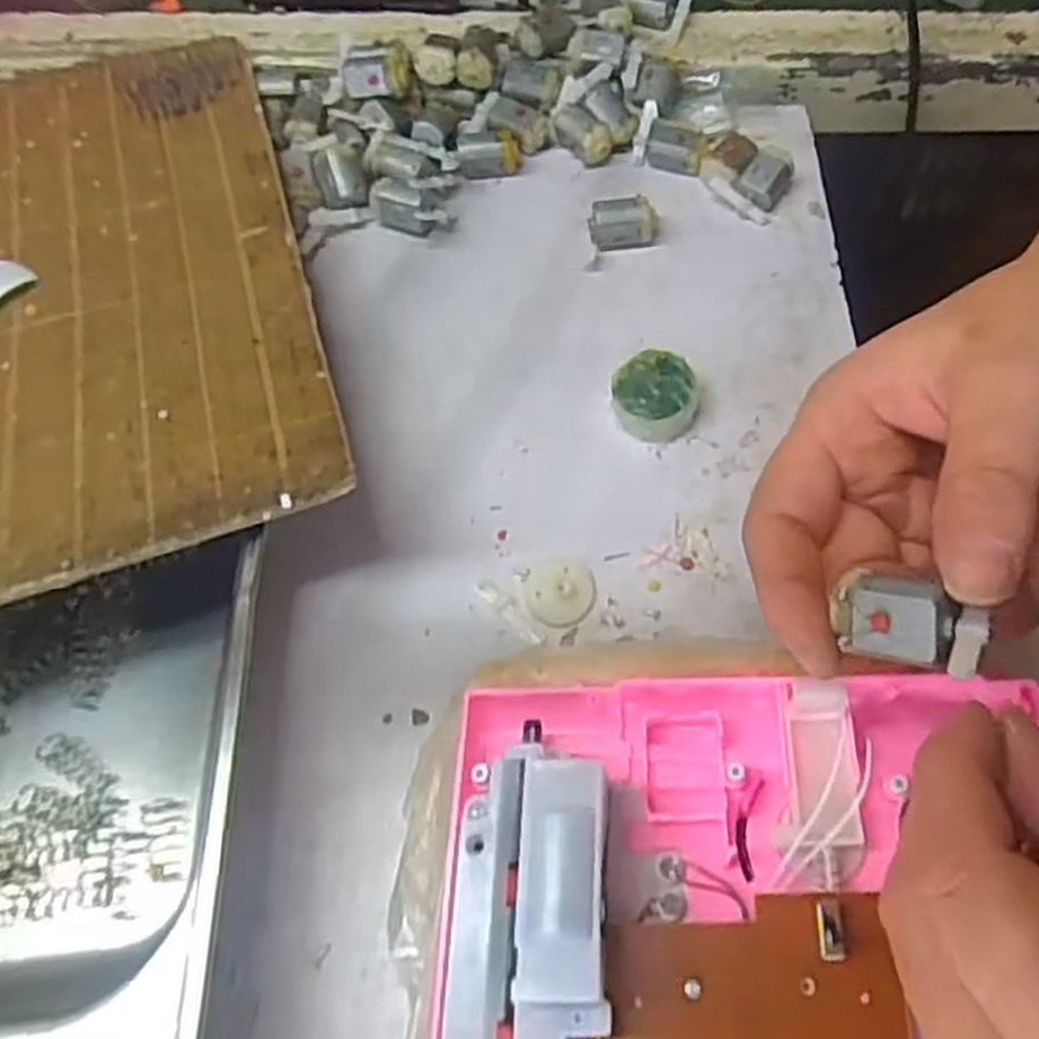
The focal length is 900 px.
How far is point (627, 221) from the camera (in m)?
0.39
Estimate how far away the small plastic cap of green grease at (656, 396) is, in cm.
35.3
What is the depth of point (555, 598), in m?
0.31
